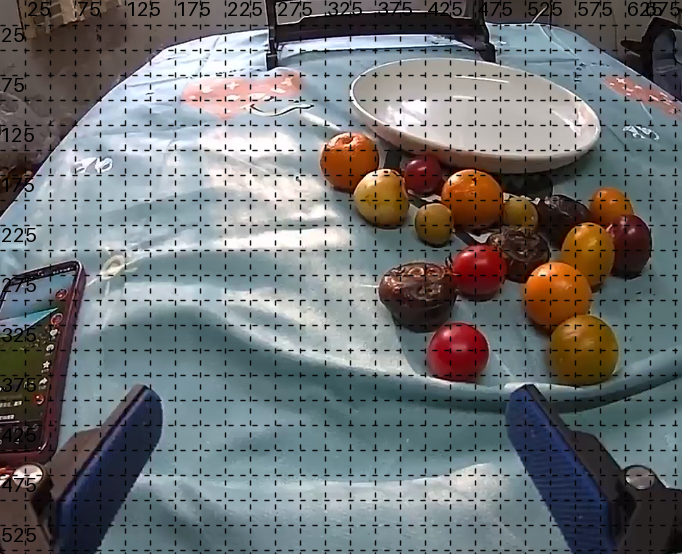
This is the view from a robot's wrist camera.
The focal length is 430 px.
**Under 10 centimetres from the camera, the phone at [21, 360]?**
Nope.

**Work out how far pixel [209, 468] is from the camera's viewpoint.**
About 17.8 centimetres.

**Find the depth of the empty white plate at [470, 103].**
About 43.5 centimetres.

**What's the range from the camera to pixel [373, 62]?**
About 54.2 centimetres.

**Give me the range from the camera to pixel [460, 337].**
About 19.6 centimetres.

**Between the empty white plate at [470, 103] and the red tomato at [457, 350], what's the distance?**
About 34.5 centimetres.

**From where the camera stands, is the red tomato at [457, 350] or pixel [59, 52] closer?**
The red tomato at [457, 350].

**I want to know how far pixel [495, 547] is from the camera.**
About 12.6 centimetres.

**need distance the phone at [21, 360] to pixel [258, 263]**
About 17.4 centimetres.

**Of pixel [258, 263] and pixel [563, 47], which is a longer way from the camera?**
Pixel [563, 47].

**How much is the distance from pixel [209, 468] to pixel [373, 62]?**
About 54.5 centimetres.

